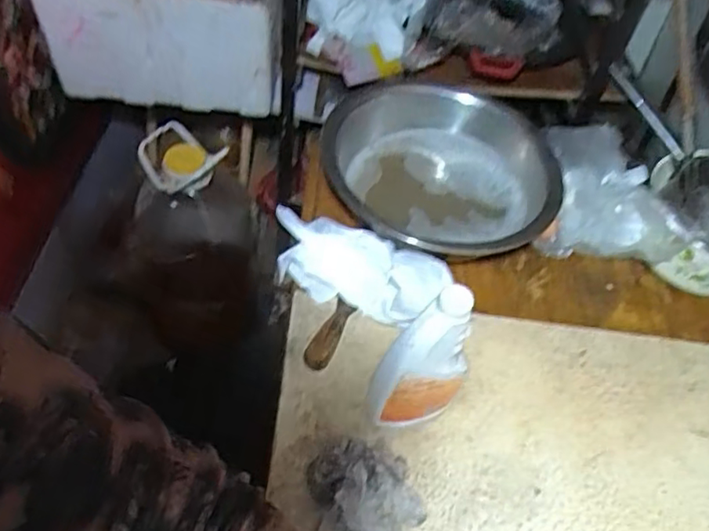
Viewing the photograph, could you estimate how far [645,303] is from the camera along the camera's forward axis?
85.3 centimetres

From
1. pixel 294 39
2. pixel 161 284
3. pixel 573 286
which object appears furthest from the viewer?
pixel 161 284

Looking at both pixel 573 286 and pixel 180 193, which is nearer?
pixel 573 286

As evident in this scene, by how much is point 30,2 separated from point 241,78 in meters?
0.404

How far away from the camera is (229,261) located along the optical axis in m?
1.462

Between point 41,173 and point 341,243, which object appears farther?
point 41,173

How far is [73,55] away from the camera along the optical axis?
120.6 cm

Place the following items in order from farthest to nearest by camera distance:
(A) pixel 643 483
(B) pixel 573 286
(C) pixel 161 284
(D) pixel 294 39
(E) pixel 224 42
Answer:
(C) pixel 161 284 > (D) pixel 294 39 > (E) pixel 224 42 > (B) pixel 573 286 > (A) pixel 643 483

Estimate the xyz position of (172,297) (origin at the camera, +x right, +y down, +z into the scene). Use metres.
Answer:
(-0.464, 0.081, 1.566)

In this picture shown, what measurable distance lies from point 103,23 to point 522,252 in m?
0.870

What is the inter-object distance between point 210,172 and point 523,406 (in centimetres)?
77.3

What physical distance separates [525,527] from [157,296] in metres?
1.180

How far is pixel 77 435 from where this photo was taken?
0.833 ft

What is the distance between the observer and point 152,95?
48.78 inches

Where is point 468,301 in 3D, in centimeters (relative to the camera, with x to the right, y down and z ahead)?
(9.6, 3.0, 51.8)

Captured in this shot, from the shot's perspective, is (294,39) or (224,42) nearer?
(224,42)

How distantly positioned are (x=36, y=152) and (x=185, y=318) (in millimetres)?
530

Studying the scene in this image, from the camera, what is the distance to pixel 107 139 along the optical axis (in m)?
1.504

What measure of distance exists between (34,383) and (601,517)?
59.6 cm

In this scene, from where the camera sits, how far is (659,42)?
1827mm

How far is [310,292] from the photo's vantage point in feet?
2.555

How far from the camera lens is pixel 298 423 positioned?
2.178 feet

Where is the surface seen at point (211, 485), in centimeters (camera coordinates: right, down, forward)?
(-7.2, 11.0, 30.7)
